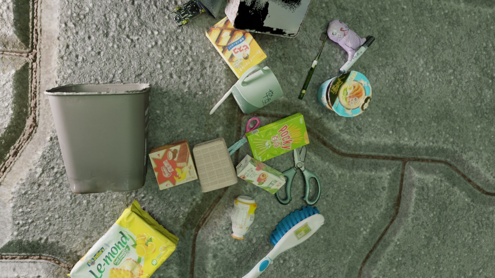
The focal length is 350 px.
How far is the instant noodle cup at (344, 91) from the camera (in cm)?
90.0
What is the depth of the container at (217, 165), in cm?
88.0
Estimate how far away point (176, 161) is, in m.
0.831
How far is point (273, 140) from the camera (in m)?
0.912
